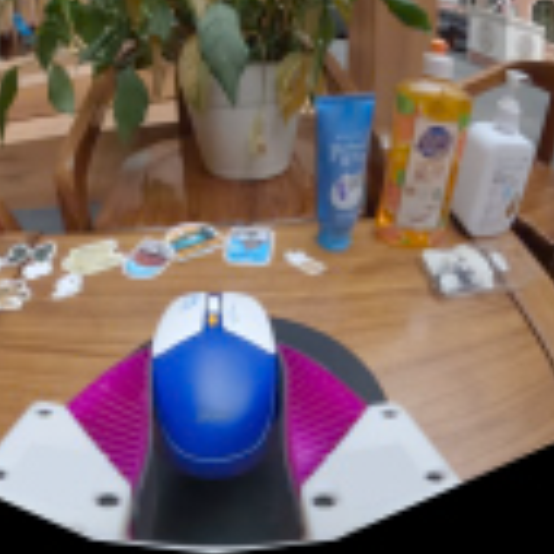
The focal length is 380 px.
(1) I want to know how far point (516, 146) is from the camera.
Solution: Approx. 34 centimeters.
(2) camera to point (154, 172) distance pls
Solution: Approx. 85 centimeters.
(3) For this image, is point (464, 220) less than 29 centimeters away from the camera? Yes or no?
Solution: No.
